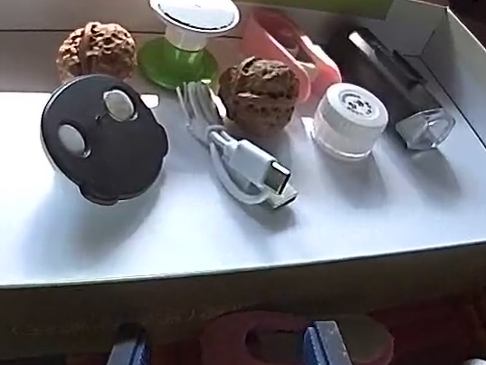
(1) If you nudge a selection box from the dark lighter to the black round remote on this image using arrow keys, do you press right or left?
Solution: left
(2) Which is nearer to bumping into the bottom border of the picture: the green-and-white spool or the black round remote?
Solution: the black round remote
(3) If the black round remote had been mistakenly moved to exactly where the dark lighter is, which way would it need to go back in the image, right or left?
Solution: left
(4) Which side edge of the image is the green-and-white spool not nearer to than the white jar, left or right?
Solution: right
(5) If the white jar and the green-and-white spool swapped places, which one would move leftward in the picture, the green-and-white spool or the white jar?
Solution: the white jar
